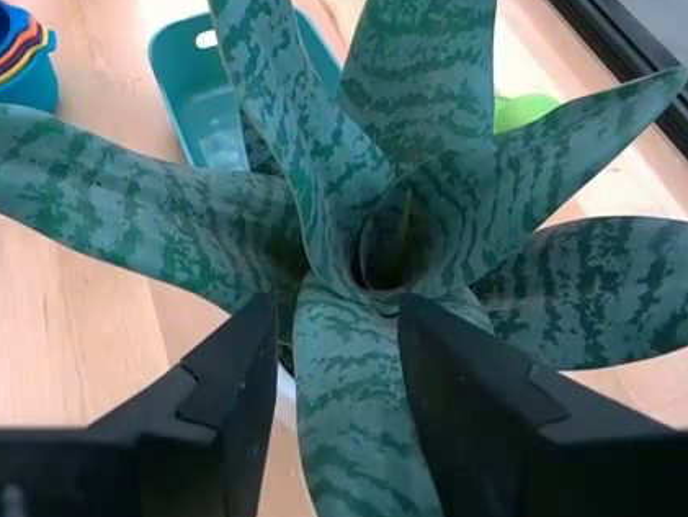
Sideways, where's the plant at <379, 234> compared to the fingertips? right by 0.6 inches
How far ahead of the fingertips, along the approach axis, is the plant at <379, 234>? approximately 2.3 inches
